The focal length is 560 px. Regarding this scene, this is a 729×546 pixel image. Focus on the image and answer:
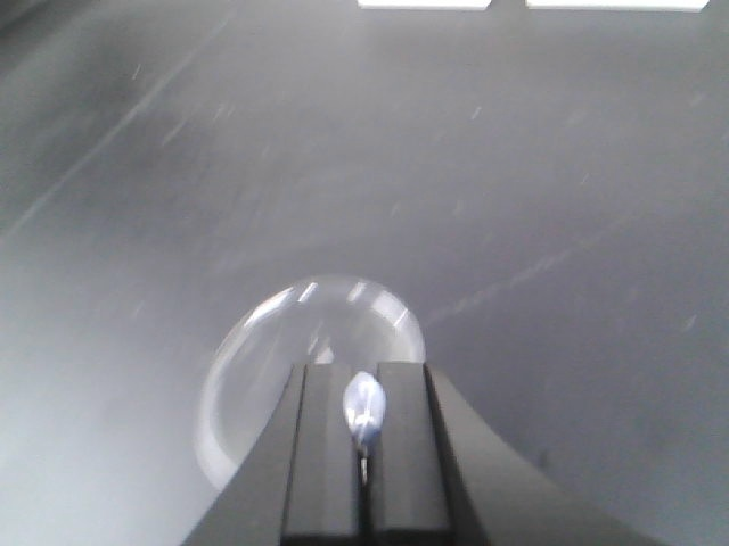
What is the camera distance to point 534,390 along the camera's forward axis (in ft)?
0.82

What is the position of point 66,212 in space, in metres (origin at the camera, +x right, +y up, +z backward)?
(-0.229, 0.033, -0.438)

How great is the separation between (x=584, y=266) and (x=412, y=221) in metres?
0.10

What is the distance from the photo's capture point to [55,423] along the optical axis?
30.8 centimetres

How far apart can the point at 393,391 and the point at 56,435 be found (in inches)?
10.79

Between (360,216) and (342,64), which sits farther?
(342,64)

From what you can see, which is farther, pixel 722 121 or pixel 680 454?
pixel 722 121

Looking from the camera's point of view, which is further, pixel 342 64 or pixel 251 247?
pixel 342 64

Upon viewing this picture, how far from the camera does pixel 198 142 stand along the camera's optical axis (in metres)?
0.45

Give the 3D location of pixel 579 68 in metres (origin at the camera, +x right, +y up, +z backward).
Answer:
(0.149, 0.129, -0.391)

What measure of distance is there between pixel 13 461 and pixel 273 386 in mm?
148

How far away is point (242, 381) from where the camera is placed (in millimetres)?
291

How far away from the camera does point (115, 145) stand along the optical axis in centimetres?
48.5

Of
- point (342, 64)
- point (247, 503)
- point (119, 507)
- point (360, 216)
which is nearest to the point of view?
point (247, 503)

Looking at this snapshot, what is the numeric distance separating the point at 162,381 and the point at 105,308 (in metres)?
0.08

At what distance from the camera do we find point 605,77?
0.38 meters

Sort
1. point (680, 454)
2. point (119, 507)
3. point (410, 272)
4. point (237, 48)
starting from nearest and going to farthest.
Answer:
1. point (680, 454)
2. point (119, 507)
3. point (410, 272)
4. point (237, 48)

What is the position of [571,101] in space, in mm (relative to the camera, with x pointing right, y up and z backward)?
(136, 101, -371)

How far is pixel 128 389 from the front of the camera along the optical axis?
311 mm

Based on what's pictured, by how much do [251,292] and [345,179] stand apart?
10.2cm

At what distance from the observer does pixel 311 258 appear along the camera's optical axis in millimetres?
337

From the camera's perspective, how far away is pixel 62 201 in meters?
0.45

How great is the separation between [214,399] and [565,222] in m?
0.21
